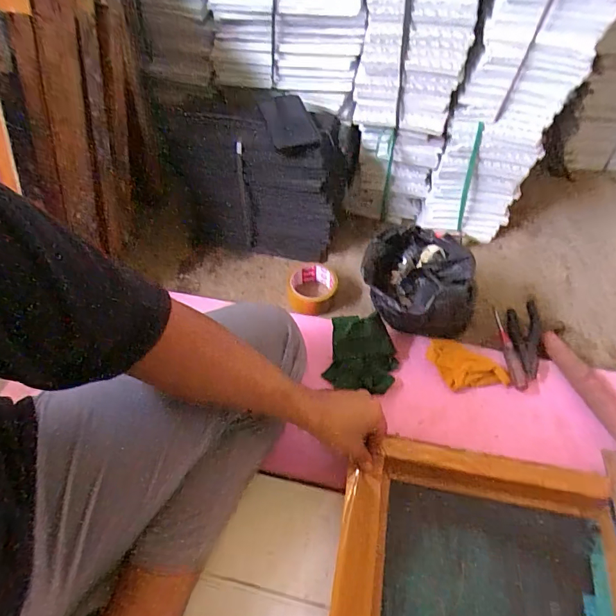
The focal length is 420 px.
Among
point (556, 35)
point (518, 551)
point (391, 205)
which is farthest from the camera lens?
point (391, 205)

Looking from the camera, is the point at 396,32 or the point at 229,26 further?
the point at 229,26

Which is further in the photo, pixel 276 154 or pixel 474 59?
pixel 276 154

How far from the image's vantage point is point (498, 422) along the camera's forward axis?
65.9 centimetres

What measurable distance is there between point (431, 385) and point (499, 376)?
0.359 feet

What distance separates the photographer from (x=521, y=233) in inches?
34.33

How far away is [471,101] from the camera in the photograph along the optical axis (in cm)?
67.8

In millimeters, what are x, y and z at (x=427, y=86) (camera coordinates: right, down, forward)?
(187, -347, 669)

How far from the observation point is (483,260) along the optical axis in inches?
32.55

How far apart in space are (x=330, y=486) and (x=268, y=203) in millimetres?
506

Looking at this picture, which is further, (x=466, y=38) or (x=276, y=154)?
(x=276, y=154)

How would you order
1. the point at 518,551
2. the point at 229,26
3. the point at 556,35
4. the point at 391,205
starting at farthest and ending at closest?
the point at 391,205 > the point at 229,26 > the point at 556,35 > the point at 518,551

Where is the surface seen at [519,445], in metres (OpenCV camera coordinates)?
(0.326, 0.213, 0.656)

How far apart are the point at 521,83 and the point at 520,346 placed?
1.351 ft

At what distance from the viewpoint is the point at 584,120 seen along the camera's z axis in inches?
35.98

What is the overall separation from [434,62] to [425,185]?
23.4 cm

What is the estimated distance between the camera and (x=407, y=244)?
2.278 feet

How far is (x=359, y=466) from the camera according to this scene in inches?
21.95

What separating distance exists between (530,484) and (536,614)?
144 millimetres

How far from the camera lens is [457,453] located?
0.584 m

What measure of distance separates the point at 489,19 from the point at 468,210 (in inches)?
12.96

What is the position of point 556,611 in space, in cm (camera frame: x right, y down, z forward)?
(29.3, 35.9, 50.1)

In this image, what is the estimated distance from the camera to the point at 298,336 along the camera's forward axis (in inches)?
24.77
